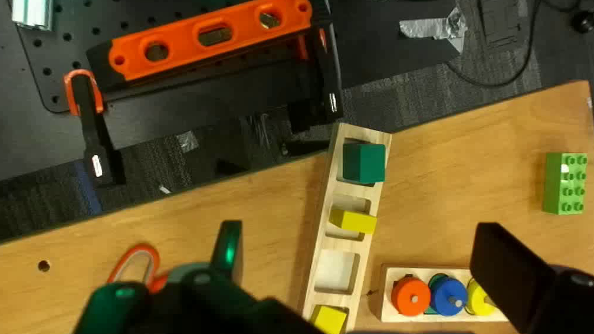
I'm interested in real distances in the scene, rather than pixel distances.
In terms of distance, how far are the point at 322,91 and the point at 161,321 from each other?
37.1 centimetres

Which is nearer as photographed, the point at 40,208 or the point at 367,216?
the point at 367,216

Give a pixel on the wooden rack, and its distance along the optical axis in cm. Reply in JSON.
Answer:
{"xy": [393, 316], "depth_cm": 41.5}

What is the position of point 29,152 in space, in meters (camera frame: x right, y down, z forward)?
(-0.265, -0.014, 0.419)

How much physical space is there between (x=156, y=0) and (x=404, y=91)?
99.9 centimetres

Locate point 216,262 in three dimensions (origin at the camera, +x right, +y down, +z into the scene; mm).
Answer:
(-23, 28, 124)

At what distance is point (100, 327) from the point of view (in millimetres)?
92

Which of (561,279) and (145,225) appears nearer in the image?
(561,279)

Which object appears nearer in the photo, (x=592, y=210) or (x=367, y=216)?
(x=367, y=216)

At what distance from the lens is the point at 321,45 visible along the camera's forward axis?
1.475 feet

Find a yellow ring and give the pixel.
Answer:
[477,300]

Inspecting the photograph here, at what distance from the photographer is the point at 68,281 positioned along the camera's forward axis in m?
0.336

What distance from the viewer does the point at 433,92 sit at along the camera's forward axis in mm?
1345

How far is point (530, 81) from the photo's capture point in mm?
1445

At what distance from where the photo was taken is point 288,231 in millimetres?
387

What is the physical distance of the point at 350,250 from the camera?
394 mm

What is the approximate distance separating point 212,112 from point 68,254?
187mm

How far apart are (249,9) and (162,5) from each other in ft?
0.292

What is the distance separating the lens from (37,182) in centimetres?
105.8
